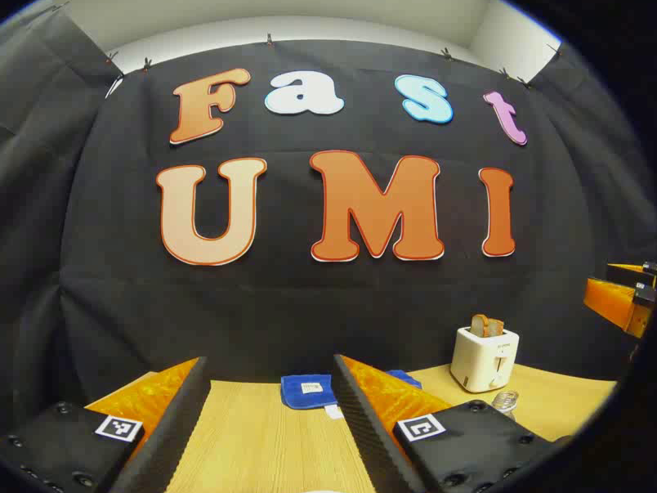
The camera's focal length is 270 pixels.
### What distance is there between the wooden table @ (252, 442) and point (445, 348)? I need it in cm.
60

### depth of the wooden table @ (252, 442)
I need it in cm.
35

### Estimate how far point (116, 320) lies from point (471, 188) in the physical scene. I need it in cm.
112

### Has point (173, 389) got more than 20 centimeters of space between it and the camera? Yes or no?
no

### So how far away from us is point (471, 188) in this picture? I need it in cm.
67

